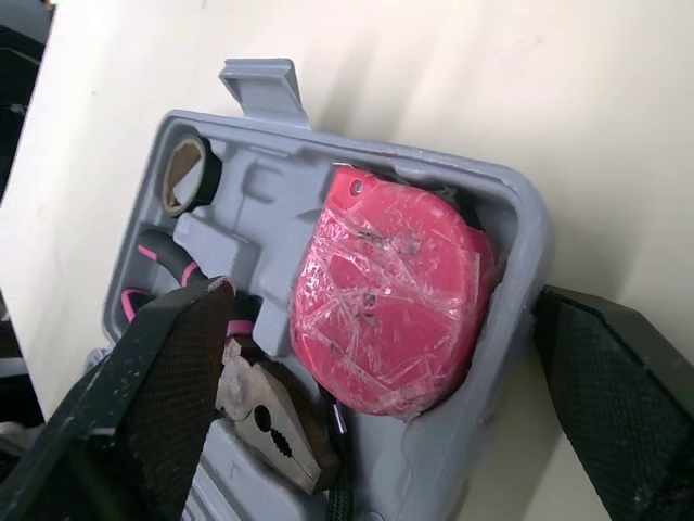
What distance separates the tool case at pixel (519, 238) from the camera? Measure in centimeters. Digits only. 8.1
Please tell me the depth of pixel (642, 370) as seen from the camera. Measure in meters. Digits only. 0.061
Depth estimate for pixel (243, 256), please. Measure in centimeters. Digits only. 15.4
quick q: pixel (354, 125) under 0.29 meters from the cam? Yes.
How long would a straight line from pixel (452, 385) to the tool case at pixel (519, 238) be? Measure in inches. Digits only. 1.3
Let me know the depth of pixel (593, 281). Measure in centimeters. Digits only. 8.8
